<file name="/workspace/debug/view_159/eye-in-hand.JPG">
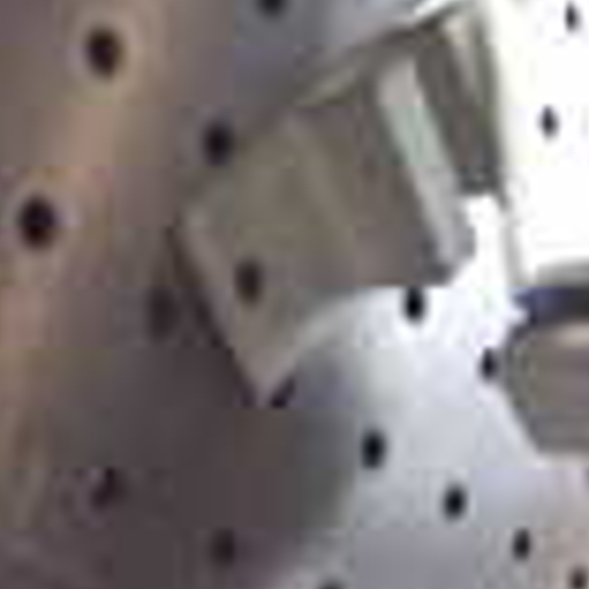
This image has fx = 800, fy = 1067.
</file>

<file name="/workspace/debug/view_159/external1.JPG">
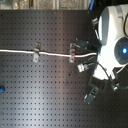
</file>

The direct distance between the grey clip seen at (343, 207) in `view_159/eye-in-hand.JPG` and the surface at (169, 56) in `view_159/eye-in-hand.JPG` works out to 0.037m.
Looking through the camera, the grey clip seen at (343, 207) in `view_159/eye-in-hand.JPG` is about 0.143m away.
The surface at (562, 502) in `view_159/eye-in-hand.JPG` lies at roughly 0.185m from the camera.
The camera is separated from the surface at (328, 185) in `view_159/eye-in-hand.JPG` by 0.144m.
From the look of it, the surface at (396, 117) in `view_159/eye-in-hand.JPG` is 0.125m from the camera.
